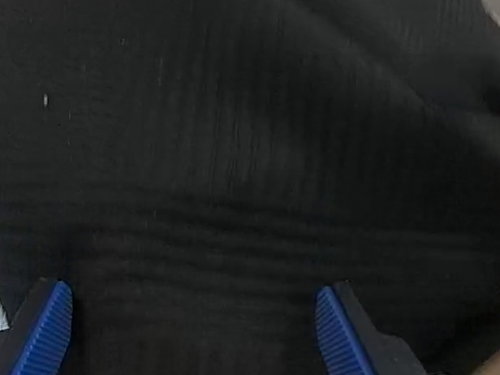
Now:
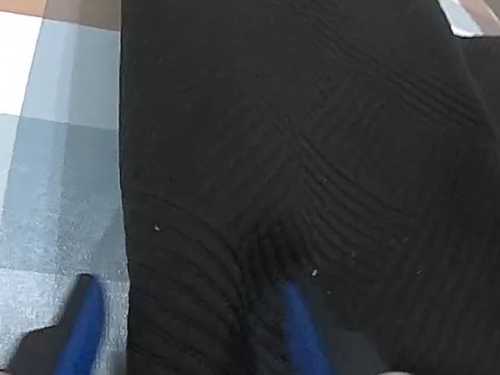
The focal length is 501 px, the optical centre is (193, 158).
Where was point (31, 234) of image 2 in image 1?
out of view
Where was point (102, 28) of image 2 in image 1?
out of view
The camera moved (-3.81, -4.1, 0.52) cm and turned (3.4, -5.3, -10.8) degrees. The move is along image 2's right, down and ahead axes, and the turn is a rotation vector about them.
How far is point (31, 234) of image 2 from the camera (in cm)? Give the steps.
Same point in image 1: out of view, so can't triangulate
Depth ≈ 17.2 cm
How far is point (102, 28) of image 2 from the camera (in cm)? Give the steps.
Same point in image 1: out of view, so can't triangulate
Depth ≈ 26.0 cm
